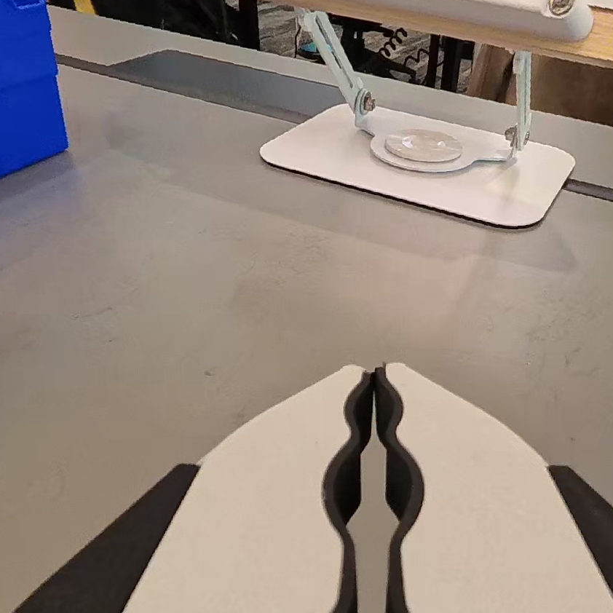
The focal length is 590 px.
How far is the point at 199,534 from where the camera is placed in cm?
7.9

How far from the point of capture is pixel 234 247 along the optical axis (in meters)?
0.377

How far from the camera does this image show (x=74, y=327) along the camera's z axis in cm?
30.9

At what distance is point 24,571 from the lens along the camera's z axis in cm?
19.5

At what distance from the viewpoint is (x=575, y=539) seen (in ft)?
0.238

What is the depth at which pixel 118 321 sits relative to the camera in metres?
0.314

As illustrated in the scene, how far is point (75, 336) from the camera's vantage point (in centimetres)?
30.4

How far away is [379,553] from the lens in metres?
0.195

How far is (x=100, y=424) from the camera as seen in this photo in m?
0.253
